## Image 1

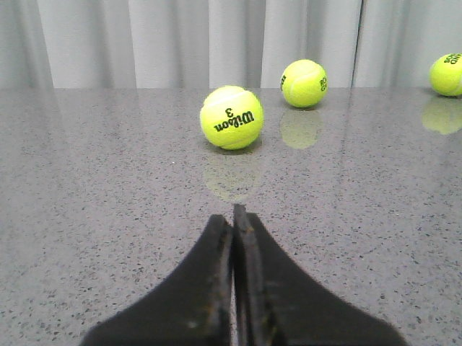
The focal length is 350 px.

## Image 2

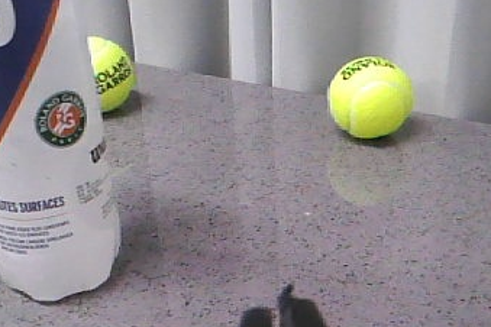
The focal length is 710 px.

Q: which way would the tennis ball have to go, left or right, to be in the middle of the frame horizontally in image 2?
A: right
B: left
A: B: left
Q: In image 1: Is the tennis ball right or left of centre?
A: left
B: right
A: B: right
